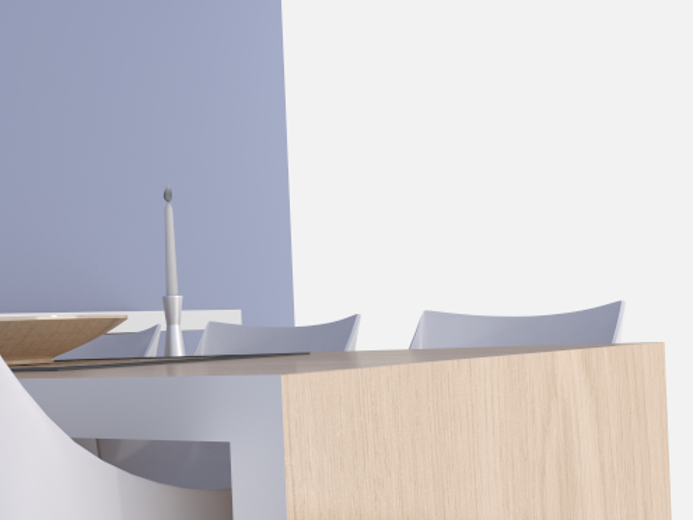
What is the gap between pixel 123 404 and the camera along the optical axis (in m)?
1.32

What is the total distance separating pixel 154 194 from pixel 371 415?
3.22 meters

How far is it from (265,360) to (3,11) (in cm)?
250

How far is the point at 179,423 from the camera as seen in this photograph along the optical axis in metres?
1.28

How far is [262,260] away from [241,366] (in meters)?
3.35

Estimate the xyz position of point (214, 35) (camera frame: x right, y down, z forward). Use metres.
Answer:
(-0.50, -0.85, 4.77)

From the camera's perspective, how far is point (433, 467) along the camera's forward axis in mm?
1418

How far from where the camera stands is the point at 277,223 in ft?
16.4

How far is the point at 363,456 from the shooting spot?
4.28 feet

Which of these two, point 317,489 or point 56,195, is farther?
point 56,195

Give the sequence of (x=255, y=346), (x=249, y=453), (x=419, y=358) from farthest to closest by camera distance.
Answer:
(x=255, y=346) → (x=419, y=358) → (x=249, y=453)

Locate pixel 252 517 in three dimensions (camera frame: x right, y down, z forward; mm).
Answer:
(-93, 256, 1217)

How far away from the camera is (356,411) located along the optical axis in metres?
1.30

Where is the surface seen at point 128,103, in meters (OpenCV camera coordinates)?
(-0.76, -0.55, 4.36)

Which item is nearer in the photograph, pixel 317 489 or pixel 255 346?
pixel 317 489

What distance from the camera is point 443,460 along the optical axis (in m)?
1.44

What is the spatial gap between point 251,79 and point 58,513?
3883 millimetres

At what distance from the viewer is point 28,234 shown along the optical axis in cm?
395

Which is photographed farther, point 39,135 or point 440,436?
point 39,135

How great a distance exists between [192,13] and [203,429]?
11.8 ft

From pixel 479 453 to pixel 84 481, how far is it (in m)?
0.52

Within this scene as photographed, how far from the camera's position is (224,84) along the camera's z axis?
4794 mm

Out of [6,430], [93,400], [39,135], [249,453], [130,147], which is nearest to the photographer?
[6,430]
